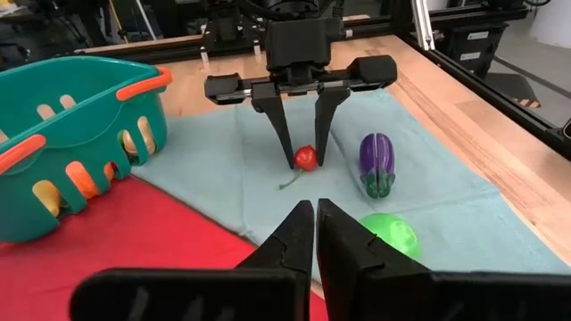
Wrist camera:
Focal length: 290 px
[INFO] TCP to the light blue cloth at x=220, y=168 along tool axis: 194 millimeters
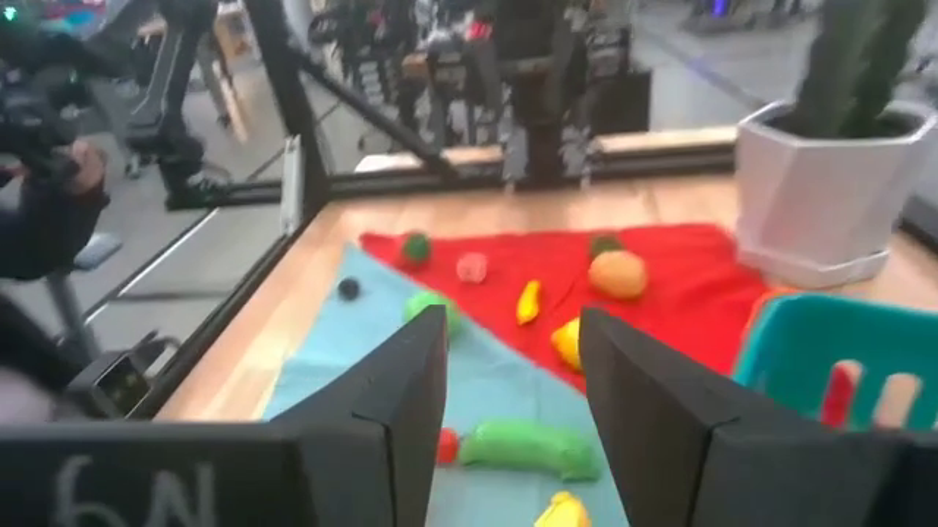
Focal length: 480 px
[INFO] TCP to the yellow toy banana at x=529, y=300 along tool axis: 324 millimeters
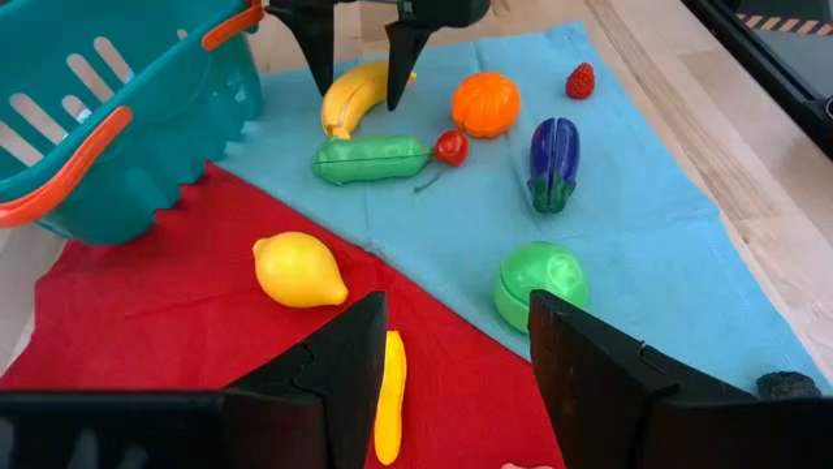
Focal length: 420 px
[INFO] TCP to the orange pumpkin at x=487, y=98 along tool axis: 232 millimeters
